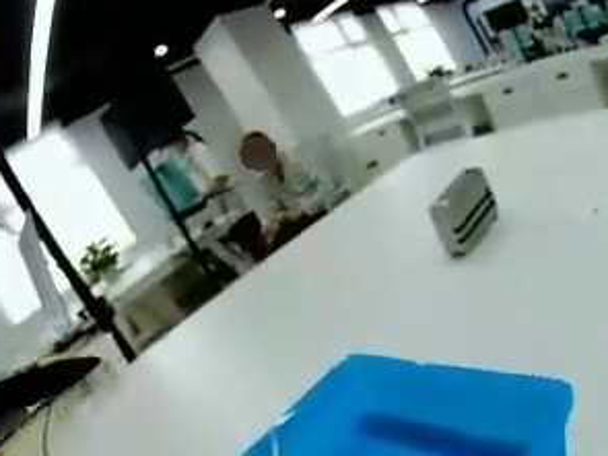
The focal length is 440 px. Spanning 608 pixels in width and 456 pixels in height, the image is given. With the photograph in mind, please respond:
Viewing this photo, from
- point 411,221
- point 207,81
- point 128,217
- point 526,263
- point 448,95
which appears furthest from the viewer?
point 207,81

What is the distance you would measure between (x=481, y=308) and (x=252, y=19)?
14.482 feet

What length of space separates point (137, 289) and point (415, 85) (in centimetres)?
228.8

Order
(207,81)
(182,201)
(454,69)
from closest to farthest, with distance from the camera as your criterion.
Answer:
(182,201) → (207,81) → (454,69)

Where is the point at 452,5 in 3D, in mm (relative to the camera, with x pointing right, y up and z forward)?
(2631, 4099, 6772)

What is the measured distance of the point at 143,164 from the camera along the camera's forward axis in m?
1.996

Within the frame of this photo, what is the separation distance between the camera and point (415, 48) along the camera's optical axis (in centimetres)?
629.7

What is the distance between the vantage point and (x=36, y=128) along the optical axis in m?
3.737

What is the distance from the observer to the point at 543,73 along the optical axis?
7.122ft

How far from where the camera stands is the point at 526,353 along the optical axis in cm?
27.8

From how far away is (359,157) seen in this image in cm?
388.3

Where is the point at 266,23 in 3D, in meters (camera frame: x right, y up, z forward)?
(-0.342, 2.157, 4.195)

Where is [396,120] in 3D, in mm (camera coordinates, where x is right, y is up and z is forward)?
(696, 829, 3193)

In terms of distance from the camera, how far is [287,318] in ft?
1.847

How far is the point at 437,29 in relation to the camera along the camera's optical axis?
6535 millimetres

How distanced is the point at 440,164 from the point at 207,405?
30.84 inches

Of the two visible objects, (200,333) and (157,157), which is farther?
(157,157)

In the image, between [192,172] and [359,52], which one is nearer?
[192,172]

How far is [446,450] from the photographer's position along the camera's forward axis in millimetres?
227

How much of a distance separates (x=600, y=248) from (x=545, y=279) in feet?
0.234

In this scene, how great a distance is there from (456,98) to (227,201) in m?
1.703

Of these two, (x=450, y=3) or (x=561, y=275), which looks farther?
(x=450, y=3)

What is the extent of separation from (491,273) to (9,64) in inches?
145.34
